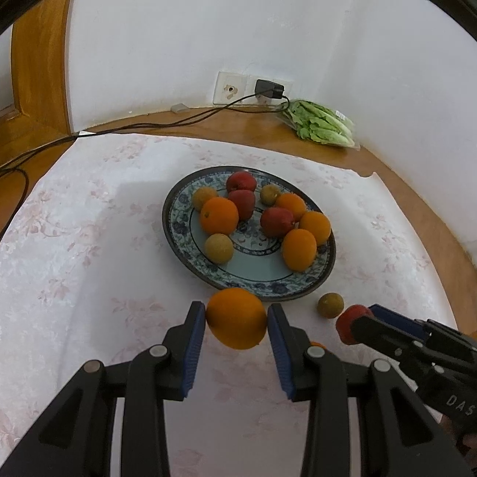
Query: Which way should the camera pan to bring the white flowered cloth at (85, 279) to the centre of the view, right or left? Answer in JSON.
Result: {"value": "left"}
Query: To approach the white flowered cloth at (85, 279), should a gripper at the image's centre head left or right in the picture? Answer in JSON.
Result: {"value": "left"}
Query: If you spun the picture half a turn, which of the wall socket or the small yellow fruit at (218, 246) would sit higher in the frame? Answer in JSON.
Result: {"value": "the small yellow fruit"}
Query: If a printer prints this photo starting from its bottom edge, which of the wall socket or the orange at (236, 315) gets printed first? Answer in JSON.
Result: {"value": "the orange"}
